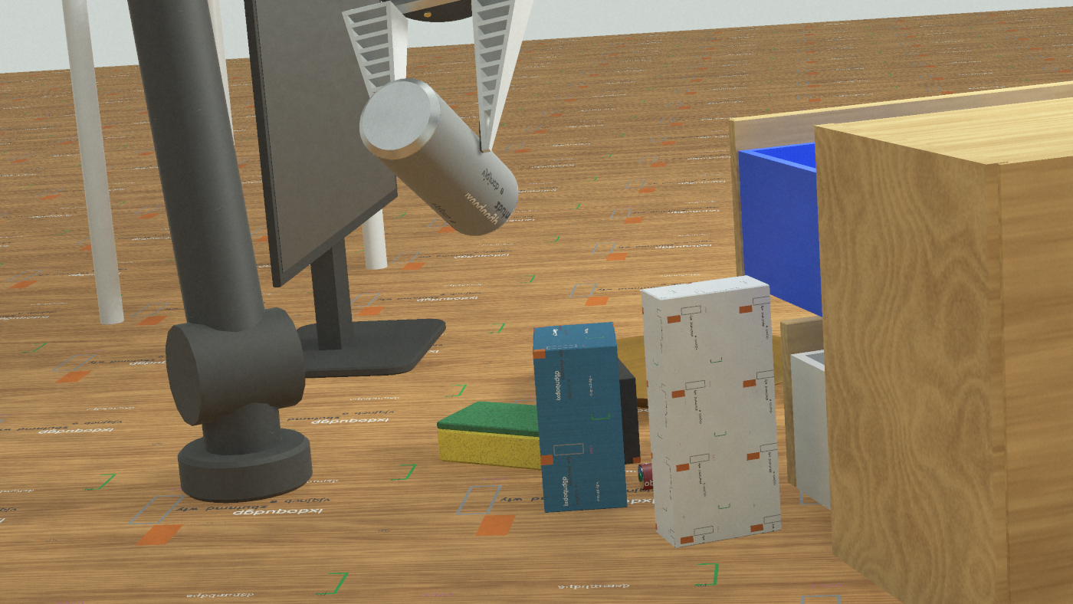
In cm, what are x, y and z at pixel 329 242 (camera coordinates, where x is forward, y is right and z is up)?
(203.6, -21.3, 6.1)

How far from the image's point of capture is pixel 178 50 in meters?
1.63

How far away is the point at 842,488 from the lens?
1.37 metres

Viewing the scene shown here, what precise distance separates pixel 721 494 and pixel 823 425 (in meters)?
0.09

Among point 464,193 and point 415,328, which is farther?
point 415,328

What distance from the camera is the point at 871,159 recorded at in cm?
126.3

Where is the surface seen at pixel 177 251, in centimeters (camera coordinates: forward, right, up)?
(163.9, -29.6, 4.2)

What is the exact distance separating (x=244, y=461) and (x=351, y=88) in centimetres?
64.3

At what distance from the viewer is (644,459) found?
1.67m

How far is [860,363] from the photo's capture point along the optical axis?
1319 mm

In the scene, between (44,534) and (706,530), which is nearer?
(706,530)

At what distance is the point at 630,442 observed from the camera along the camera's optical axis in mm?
1651

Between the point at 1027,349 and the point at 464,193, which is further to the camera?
the point at 464,193

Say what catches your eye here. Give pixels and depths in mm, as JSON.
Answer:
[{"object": "can", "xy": [438, 156], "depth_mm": 1192}]

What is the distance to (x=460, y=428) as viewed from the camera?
5.528 feet

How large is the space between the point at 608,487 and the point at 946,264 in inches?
17.13

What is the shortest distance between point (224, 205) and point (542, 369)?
0.31 metres

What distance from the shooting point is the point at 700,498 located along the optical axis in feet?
4.72
